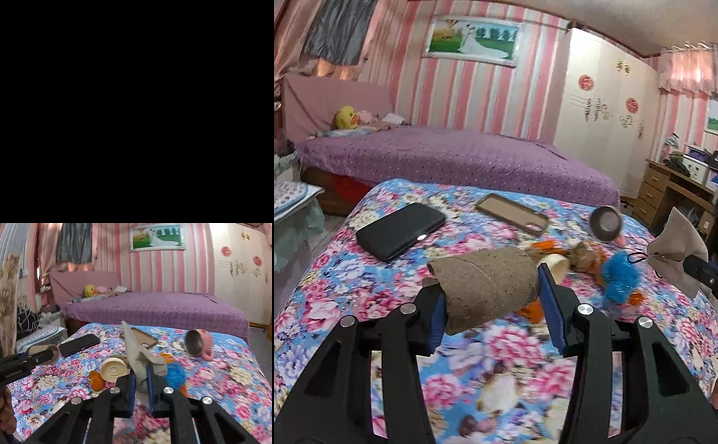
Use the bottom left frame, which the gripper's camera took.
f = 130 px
Pixel (139, 296) to the grey paper scrap at (138, 354), how far?
Answer: 1.83 m
Tell me the distance from the viewpoint to the grey paper scrap at (138, 354).
Answer: 0.11 m
Could you work out the distance between pixel (58, 287) and pixel (125, 314)?
Answer: 1.15 m
Need to know the nearer one: pixel (130, 286) or pixel (156, 304).
Answer: pixel (156, 304)
Work out how far pixel (234, 254) is from pixel (35, 332).
Answer: 2.99 m
which one closer to camera, pixel (35, 332) or pixel (58, 287)?
Answer: pixel (35, 332)
